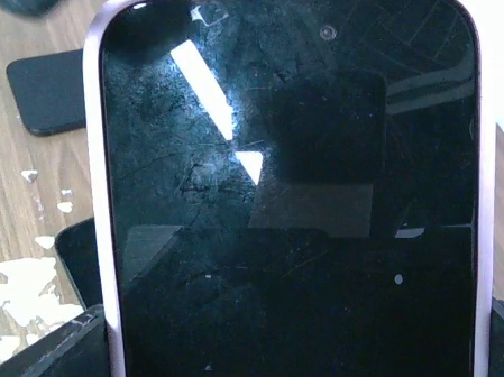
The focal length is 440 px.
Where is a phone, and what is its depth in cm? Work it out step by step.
Pixel: (291, 130)
Edges: (94, 210), (491, 208)
Apparent span = √((491 - 94)² + (210 - 208)²) = 397 px
True span ≈ 7.3 cm
Depth = focal length × true span / apparent span = 440 × 7.3 / 397 = 8.1 cm
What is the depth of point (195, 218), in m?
0.081
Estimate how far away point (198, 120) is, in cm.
7.9
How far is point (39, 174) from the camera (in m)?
0.312
